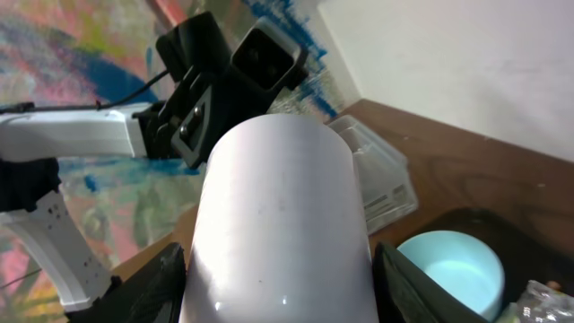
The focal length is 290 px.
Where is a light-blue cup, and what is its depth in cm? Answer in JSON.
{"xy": [453, 257], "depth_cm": 36.3}
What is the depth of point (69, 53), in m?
0.878
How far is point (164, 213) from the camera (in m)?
1.090
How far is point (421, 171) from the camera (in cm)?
55.3
